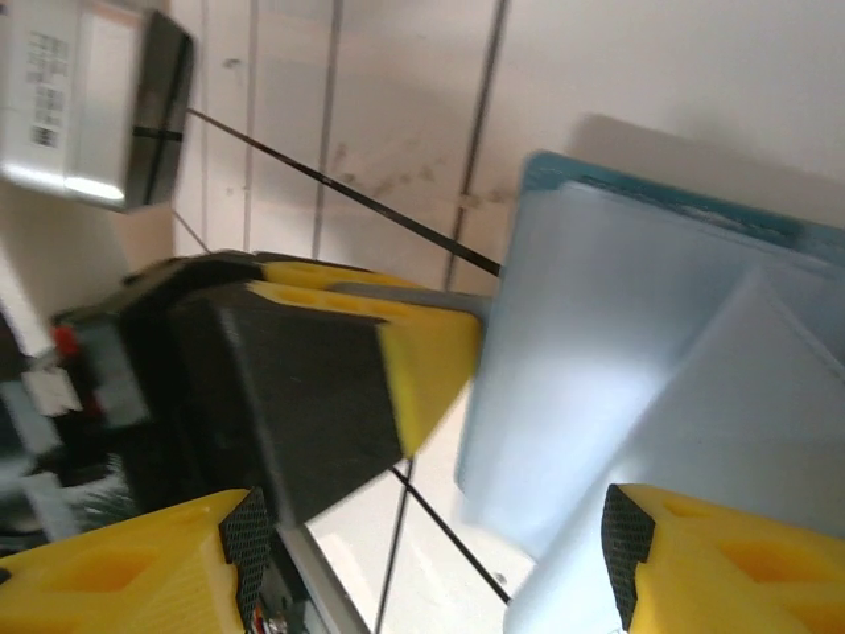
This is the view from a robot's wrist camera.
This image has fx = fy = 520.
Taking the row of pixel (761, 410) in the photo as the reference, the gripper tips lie below it.
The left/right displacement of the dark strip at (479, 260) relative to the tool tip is 0.6 inches right.
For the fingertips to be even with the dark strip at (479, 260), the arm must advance 3.4 inches.
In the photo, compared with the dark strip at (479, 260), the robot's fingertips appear lower.
